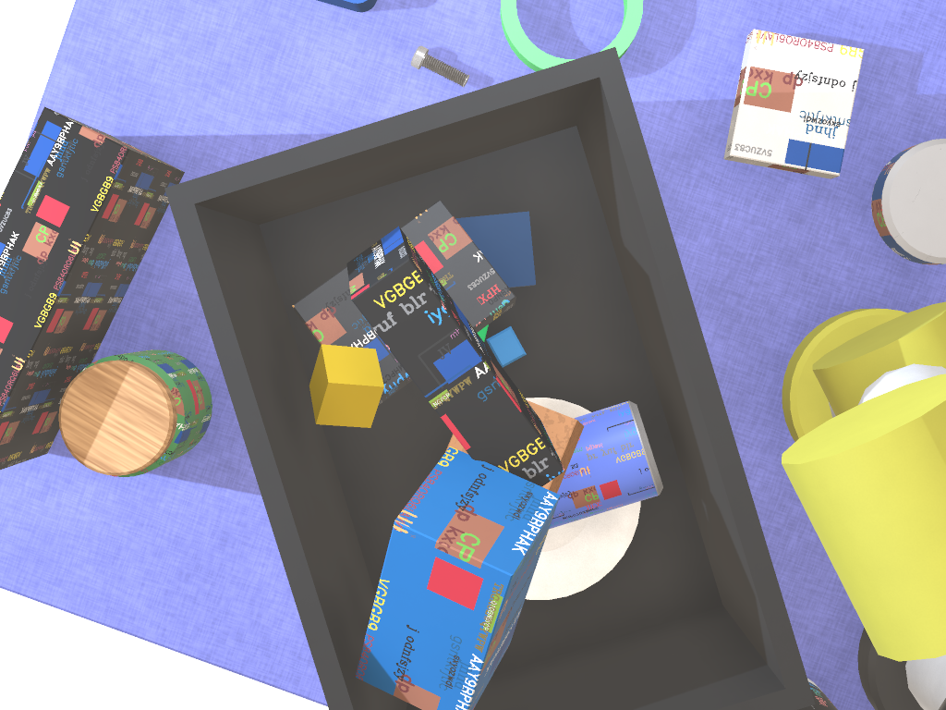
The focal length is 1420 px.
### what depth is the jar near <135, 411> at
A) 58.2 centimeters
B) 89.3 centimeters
B

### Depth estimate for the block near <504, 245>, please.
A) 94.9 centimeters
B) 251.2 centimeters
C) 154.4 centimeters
A

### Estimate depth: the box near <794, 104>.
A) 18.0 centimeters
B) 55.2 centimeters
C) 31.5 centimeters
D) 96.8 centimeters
D

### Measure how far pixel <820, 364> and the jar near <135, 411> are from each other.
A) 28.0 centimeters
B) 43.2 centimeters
B

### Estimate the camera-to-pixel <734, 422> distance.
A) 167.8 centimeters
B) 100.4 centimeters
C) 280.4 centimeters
B

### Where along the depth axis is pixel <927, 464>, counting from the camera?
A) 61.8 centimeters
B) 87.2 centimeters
A

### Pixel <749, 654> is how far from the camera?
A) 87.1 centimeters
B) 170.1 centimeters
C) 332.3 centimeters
A

